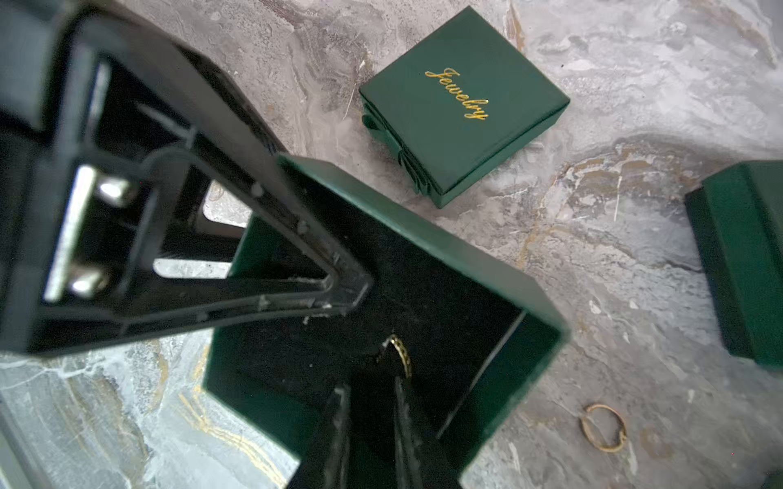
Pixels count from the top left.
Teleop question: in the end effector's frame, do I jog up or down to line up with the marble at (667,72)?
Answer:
Up.
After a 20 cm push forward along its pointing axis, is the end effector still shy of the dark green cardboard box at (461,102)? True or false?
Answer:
False.
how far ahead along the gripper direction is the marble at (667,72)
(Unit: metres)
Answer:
0.143 m.
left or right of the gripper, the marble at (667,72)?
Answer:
Right.
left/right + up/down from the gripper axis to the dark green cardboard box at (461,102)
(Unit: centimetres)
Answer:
Right by 4.7 cm, then up by 8.4 cm.
